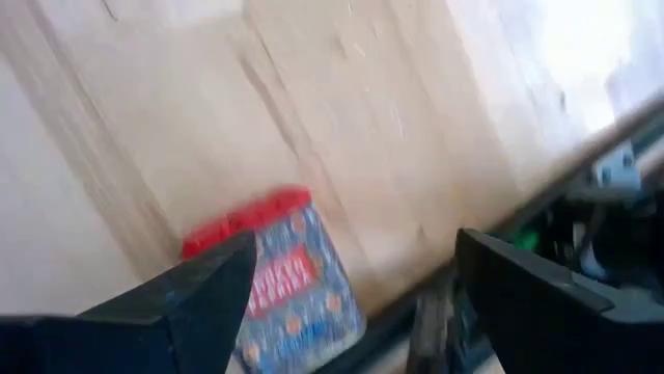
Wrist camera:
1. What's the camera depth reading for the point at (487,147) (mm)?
Around 257 mm.
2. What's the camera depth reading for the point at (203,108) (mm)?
Around 191 mm.
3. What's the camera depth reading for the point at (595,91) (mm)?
Around 291 mm.
